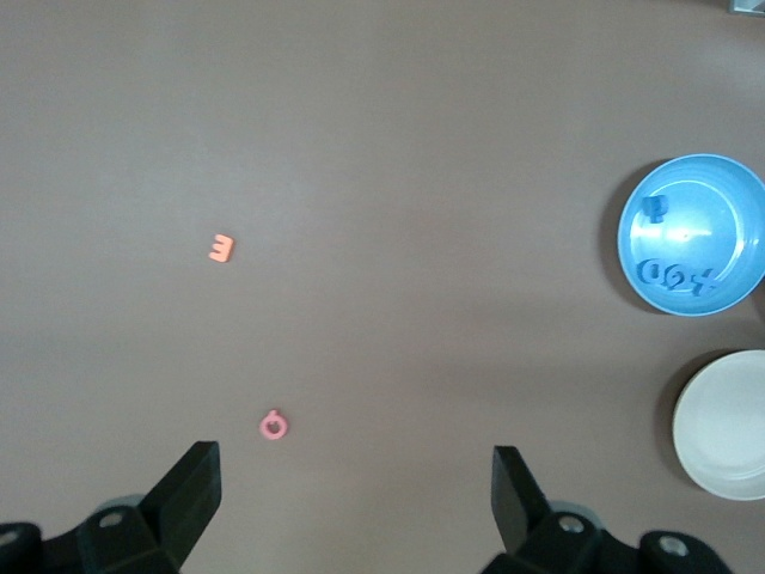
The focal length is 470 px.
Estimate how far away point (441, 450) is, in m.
0.612
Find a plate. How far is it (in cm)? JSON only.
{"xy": [691, 226], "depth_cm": 58.4}
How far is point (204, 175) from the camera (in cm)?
57.4
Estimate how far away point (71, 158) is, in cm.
56.9
